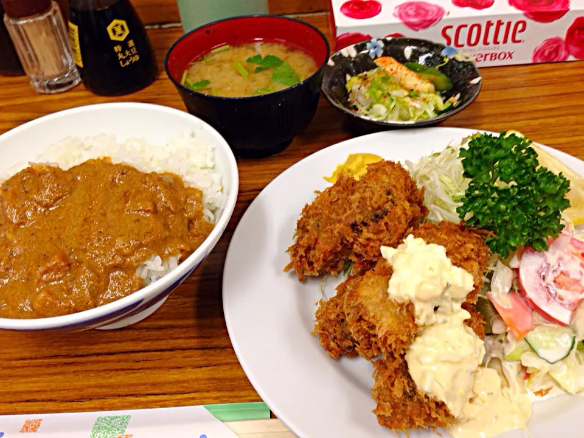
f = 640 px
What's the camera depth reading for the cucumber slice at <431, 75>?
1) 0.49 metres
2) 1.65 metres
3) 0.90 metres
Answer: 1
